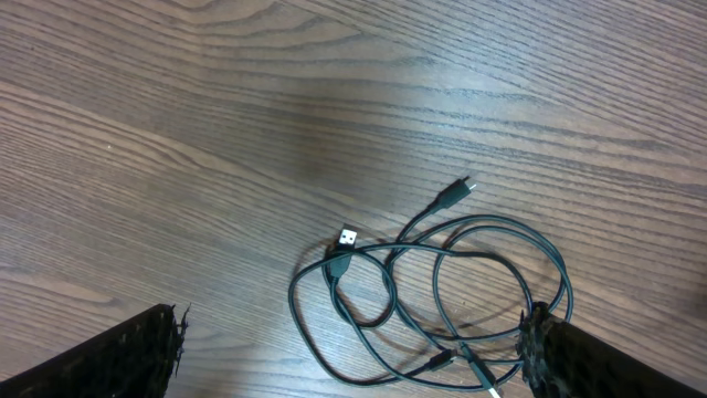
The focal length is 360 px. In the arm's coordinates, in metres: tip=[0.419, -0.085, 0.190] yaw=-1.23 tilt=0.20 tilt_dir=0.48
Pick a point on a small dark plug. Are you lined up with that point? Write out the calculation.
Small dark plug: pixel (458, 190)
Where the gripper would land: (360, 179)
Offset right in the picture ≈ 0.075 m
Offset up in the picture ≈ -0.006 m
Picture right, in the arm's axes = (cos(yaw), sin(yaw)) = (cos(-1.23), sin(-1.23)) = (0.334, -0.942)
Picture up, in the arm's axes = (-sin(yaw), cos(yaw)) = (0.942, 0.334)
Move = offset right × picture right + offset up × picture up = 0.075 × (0.334, -0.942) + (-0.006) × (0.942, 0.334) = (0.019, -0.073) m
New position = tip + move = (0.419, -0.085) + (0.019, -0.073) = (0.438, -0.158) m
Distance to move = √(0.019² + (-0.073)²) = 0.075 m
Lined up (within 0.02 m)? 0.075 ≥ 0.02, so no
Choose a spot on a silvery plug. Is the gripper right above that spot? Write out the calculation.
Silvery plug: pixel (347, 237)
Where the gripper would land: (360, 179)
Offset right in the picture ≈ -0.009 m
Offset up in the picture ≈ -0.048 m
Picture right, in the arm's axes = (cos(yaw), sin(yaw)) = (cos(-1.23), sin(-1.23)) = (0.334, -0.942)
Picture up, in the arm's axes = (-sin(yaw), cos(yaw)) = (0.942, 0.334)
Move = offset right × picture right + offset up × picture up = -0.009 × (0.334, -0.942) + (-0.048) × (0.942, 0.334) = (-0.048, -0.008) m
New position = tip + move = (0.419, -0.085) + (-0.048, -0.008) = (0.371, -0.093) m
Distance to move = √((-0.048)² + (-0.008)²) = 0.049 m
Lined up (within 0.02 m)? 0.049 ≥ 0.02, so no
